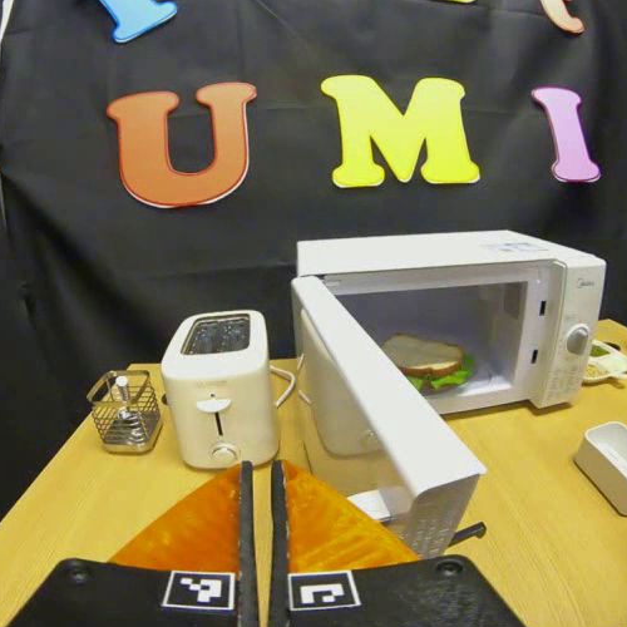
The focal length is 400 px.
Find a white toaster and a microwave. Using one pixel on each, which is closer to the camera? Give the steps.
White toaster: at (221, 391), depth ≈ 41.4 cm
Microwave: at (465, 316), depth ≈ 62.2 cm
Depths: 41.4 < 62.2
Closer to the camera: white toaster
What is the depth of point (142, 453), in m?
0.483
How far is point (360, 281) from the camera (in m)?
0.447
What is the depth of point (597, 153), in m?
0.755
